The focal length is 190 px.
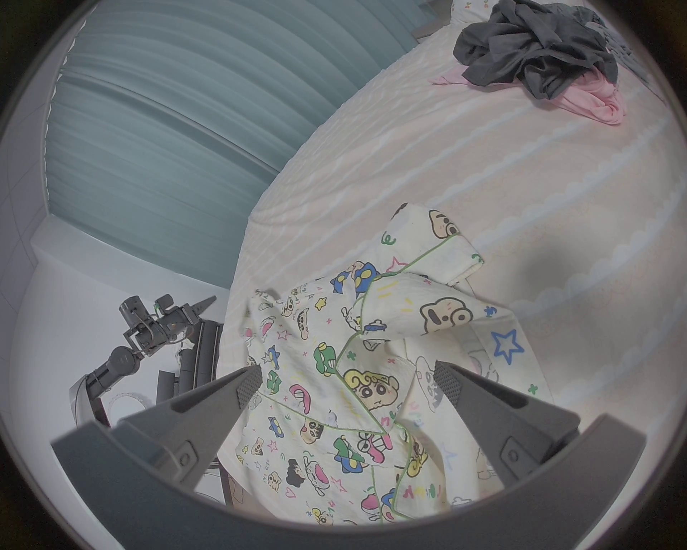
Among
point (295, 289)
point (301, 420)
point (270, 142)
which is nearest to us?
point (301, 420)

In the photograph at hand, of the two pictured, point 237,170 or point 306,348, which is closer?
point 306,348

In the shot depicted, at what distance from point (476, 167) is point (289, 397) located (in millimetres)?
426

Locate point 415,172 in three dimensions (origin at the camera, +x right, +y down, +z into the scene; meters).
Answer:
(0.108, -0.154, 0.244)

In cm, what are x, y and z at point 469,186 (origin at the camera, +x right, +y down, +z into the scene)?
(14.8, -10.3, 17.6)

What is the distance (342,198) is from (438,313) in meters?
0.306

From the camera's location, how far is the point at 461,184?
18.5cm

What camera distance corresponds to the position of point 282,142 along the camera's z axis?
1.021 meters

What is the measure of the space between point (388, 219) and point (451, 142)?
15.5 centimetres

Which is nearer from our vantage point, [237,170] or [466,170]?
[466,170]

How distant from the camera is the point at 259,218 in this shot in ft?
2.962

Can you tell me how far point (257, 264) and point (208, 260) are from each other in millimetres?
1548

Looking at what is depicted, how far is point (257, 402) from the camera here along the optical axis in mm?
323

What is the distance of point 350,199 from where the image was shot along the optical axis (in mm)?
341

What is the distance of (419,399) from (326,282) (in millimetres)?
213

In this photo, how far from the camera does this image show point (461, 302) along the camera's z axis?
0.123 m

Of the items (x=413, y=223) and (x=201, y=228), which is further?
(x=201, y=228)

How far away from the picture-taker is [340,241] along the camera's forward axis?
319 millimetres

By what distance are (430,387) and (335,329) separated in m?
0.144

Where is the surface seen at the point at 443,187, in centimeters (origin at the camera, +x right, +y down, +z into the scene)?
(12.7, -11.1, 20.2)

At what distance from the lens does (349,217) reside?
32.4 cm

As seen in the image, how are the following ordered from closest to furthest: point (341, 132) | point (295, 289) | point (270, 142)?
point (295, 289) → point (341, 132) → point (270, 142)

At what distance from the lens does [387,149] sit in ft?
1.023
